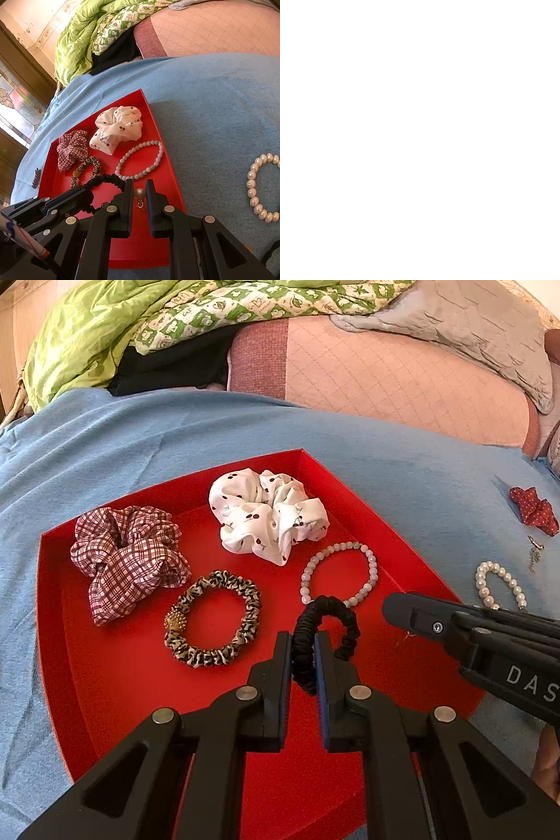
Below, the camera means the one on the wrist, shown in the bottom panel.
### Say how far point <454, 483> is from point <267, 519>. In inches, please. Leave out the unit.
11.3

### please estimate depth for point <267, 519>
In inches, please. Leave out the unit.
6.5

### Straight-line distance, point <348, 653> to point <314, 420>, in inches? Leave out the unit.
13.8

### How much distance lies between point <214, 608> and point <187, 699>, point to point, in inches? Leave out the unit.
2.3

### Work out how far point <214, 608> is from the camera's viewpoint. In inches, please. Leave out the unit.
6.4

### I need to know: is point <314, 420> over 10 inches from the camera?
Yes.

